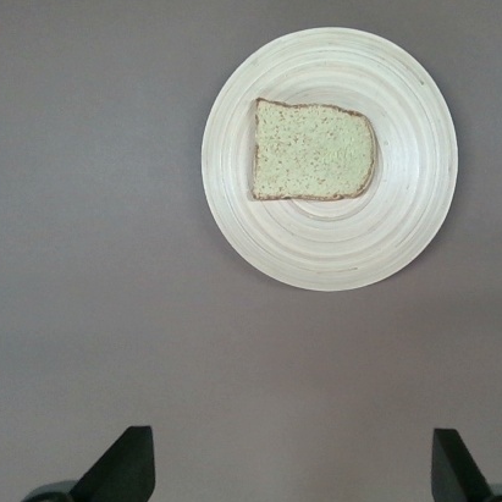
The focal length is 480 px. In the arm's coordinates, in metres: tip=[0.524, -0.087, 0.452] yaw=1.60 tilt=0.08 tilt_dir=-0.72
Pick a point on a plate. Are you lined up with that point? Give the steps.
Plate: at (345, 244)
Where the gripper would land: (333, 277)
Error right in the picture ~ 0.016 m
Error up in the picture ~ 0.040 m
Picture right, in the arm's axes = (cos(yaw), sin(yaw)) = (cos(1.60), sin(1.60)) = (-0.029, 1.000)
Picture up, in the arm's axes = (-sin(yaw), cos(yaw)) = (-1.000, -0.029)
Move = error right * picture right + error up * picture up = 0.016 * (-0.029, 1.000) + 0.040 * (-1.000, -0.029) = (-0.040, 0.015) m
Target = tip + move = (0.524, -0.087) + (-0.040, 0.015) = (0.484, -0.072) m
Distance to move = sqrt((-0.040)**2 + 0.015**2) = 0.043 m
Lined up (within 0.02 m)? 0.043 >= 0.02, so no
